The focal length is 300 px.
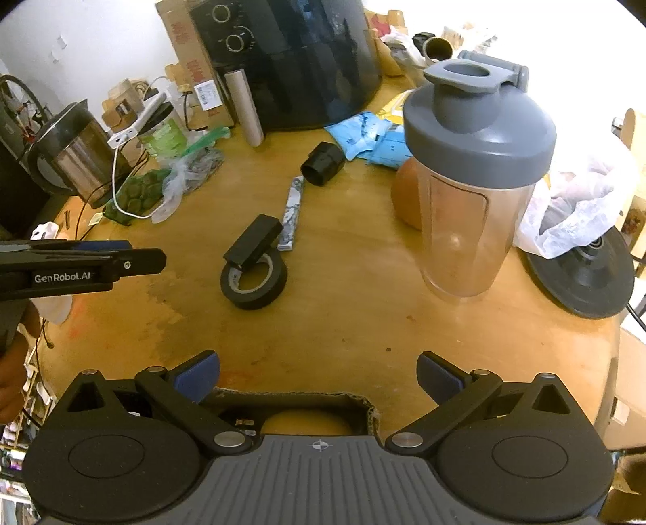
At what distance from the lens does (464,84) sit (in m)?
0.092

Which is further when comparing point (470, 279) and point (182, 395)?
point (470, 279)

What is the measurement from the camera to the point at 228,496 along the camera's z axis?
3.9 centimetres

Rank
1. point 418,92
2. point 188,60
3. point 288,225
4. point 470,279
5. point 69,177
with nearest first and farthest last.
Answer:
point 418,92
point 470,279
point 288,225
point 188,60
point 69,177

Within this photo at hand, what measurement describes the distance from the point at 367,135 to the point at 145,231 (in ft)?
1.281

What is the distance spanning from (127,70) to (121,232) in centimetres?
102.3

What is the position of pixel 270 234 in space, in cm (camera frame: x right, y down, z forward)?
(-5.3, -5.0, 32.1)

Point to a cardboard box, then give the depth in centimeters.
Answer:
(364, 403), 16.5 centimeters

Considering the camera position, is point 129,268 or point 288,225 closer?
point 129,268

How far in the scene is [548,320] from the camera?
22.1cm

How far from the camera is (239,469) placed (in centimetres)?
4.6

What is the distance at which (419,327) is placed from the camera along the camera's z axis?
0.843 feet

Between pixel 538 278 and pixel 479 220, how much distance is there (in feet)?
0.436

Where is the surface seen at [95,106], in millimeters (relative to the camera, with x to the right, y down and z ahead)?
(-1186, -928, 1064)

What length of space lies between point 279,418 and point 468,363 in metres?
0.160

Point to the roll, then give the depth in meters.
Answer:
(255, 282), 0.326 meters

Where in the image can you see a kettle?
[69,153]

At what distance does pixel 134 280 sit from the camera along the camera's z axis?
398 millimetres

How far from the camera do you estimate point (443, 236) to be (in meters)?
0.194

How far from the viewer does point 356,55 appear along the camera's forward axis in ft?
1.255

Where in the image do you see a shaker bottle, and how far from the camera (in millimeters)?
(476, 178), 126 millimeters
